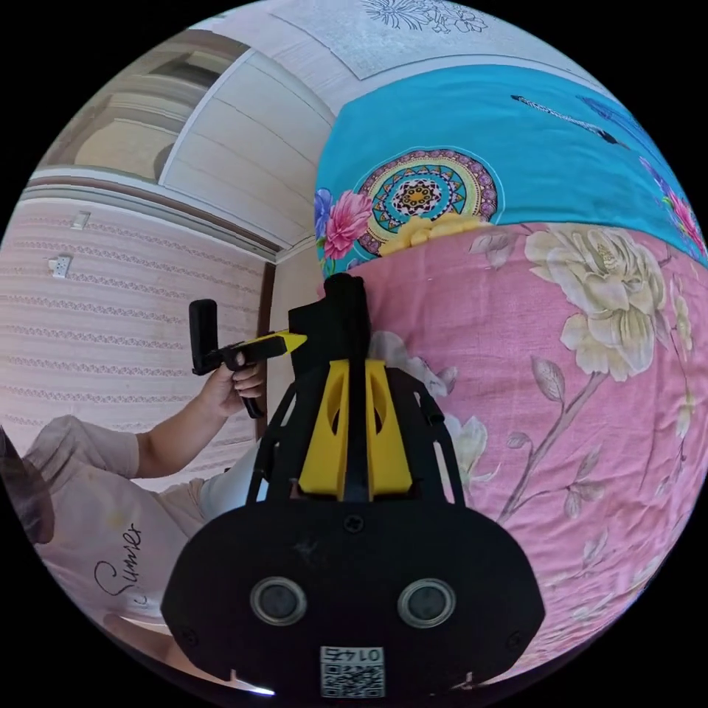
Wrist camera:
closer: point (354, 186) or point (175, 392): point (354, 186)
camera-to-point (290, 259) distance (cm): 134.7
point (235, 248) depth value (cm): 117.2
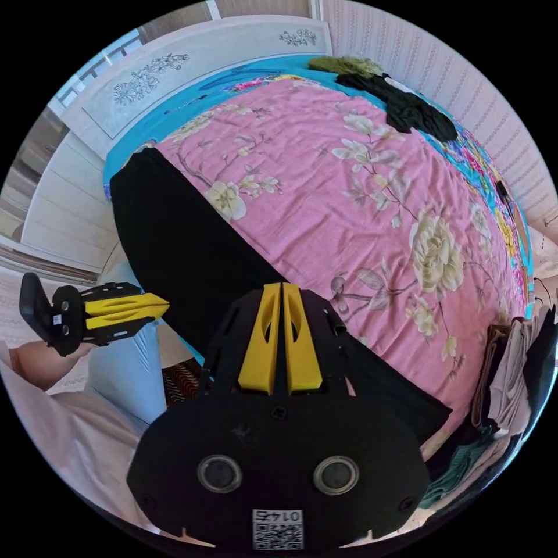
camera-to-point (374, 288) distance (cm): 24.3
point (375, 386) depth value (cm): 21.6
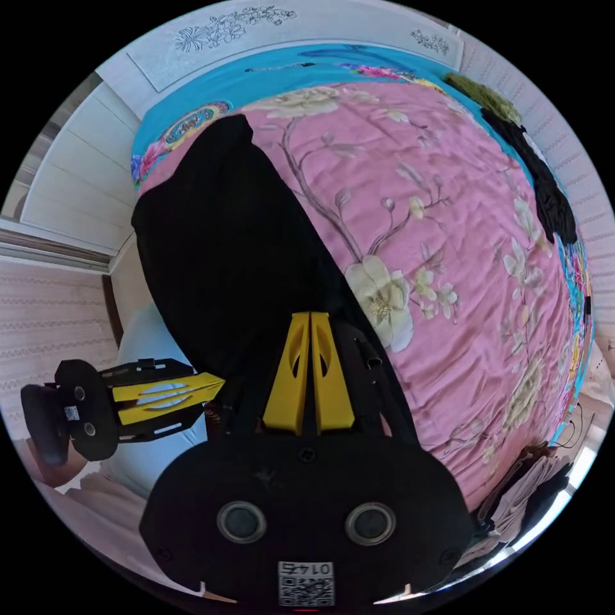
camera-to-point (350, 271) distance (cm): 18.7
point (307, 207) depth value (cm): 18.8
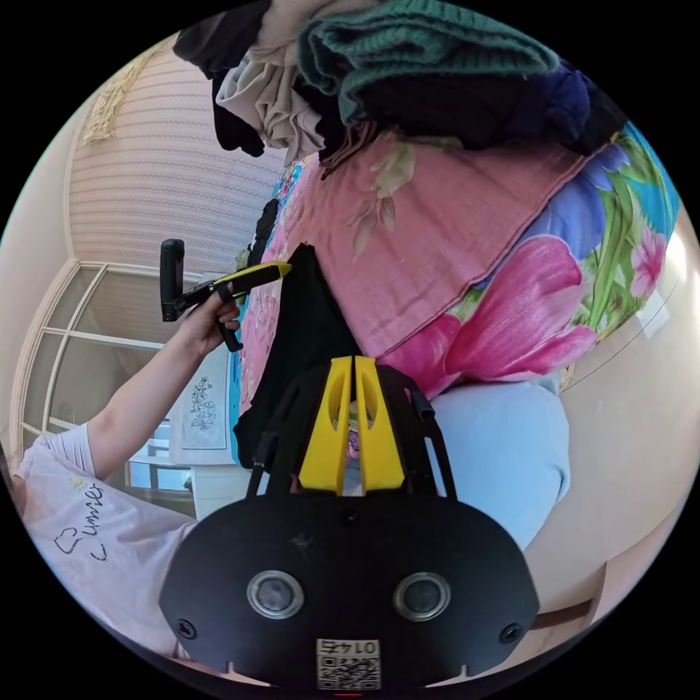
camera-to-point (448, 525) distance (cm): 4.0
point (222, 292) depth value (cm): 26.8
